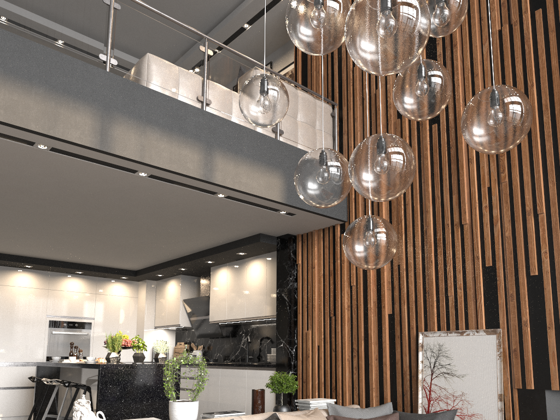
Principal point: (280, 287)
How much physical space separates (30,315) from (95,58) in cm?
497

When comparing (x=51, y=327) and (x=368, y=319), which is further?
(x=51, y=327)

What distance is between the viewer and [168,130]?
3707 millimetres

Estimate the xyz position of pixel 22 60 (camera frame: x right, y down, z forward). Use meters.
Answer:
(-1.64, -1.45, 3.05)

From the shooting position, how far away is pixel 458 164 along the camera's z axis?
4151mm

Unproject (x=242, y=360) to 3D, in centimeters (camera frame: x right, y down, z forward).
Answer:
(-54, 106, 696)

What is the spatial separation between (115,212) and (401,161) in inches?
149

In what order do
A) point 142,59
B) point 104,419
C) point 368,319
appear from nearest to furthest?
point 104,419
point 142,59
point 368,319

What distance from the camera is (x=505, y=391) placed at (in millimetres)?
3641

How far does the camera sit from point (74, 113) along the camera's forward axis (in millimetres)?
3236

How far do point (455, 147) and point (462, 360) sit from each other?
1841mm

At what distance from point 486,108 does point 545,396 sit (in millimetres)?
2593

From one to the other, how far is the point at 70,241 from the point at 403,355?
14.0 feet

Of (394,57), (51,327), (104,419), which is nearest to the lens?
(394,57)

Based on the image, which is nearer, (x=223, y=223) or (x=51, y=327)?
(x=223, y=223)

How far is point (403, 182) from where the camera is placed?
164 cm

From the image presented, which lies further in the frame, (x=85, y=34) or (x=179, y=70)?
(x=179, y=70)

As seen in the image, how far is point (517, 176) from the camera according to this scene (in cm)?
373

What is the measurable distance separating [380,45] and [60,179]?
3325 millimetres

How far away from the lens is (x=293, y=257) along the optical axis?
555 cm

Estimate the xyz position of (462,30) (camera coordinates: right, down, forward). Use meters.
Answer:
(1.61, -2.27, 4.22)

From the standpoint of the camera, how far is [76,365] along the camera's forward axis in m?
5.26

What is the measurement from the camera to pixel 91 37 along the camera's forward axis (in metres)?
3.46
